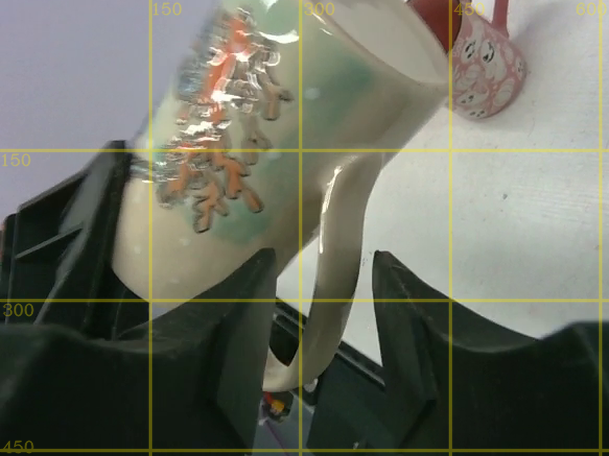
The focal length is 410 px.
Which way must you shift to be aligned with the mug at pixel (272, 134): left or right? Going by the photo, left.
